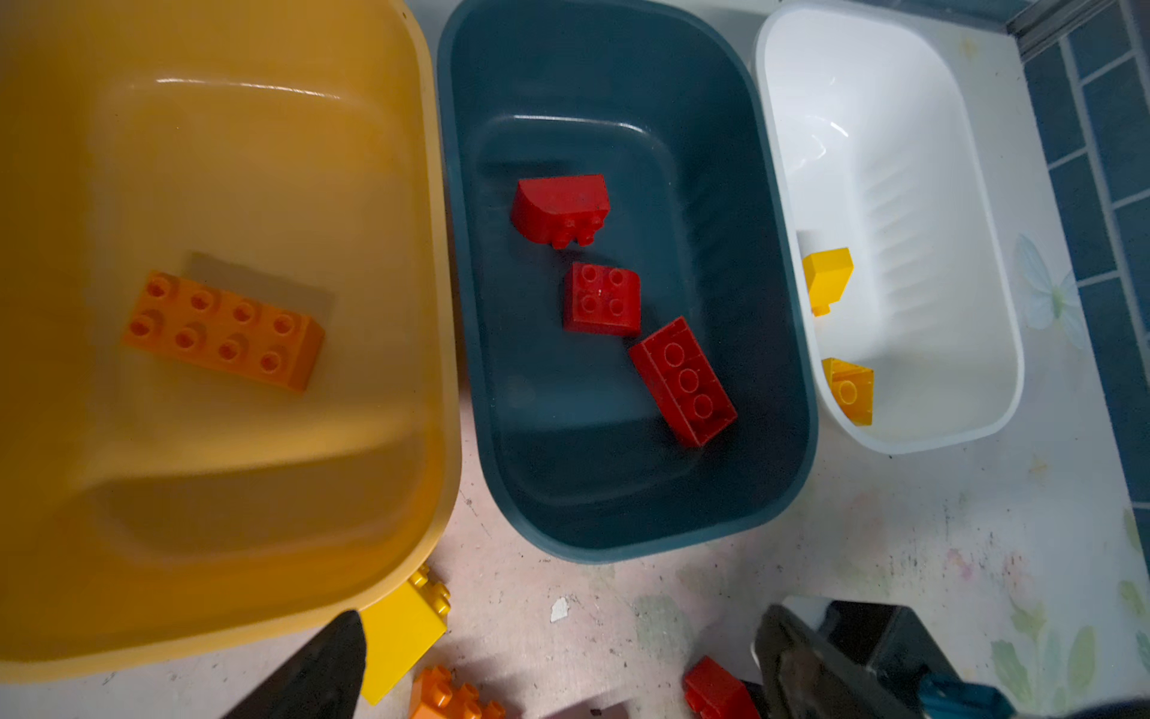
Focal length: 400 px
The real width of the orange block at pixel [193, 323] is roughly 31 mm.
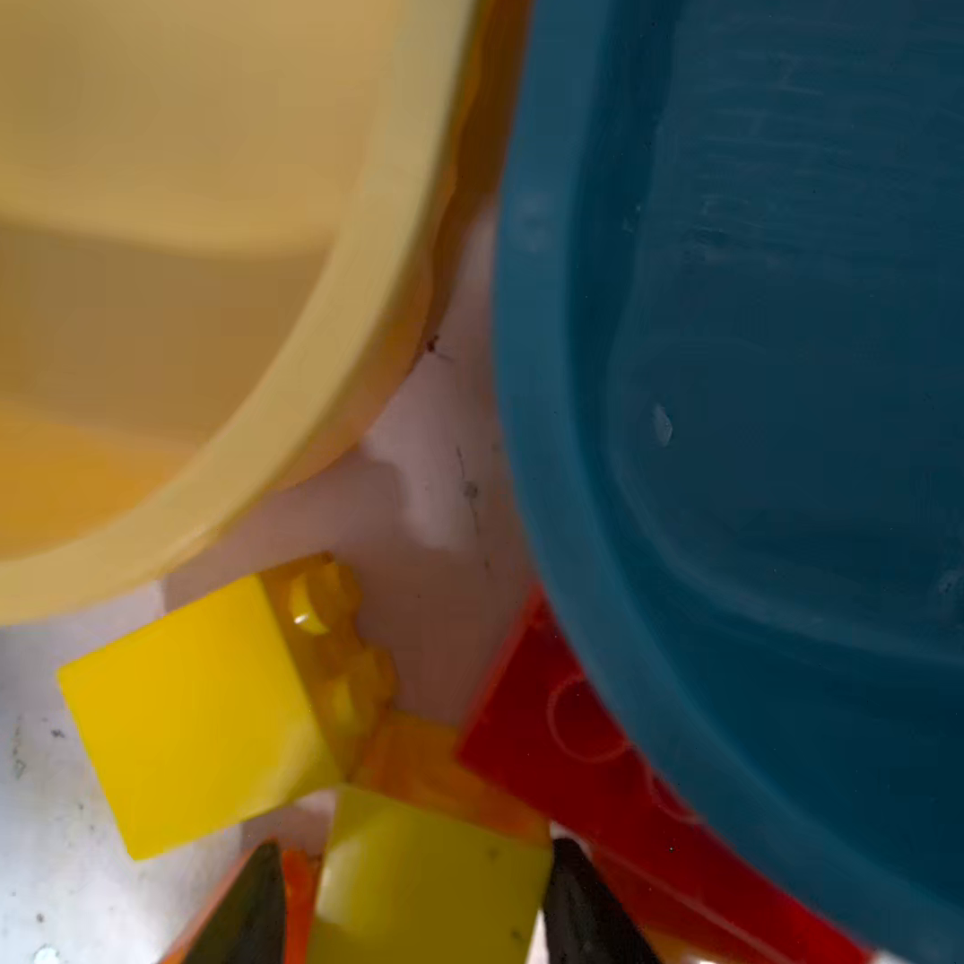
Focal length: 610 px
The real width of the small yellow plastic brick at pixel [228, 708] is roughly 31 mm.
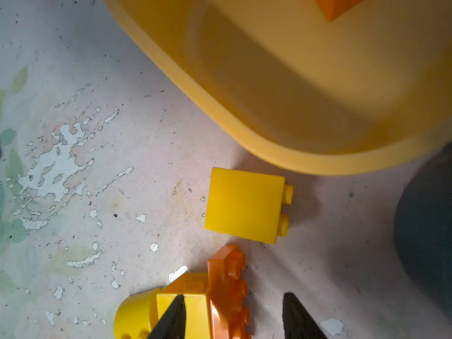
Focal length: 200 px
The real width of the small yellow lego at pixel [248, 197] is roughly 38 mm.
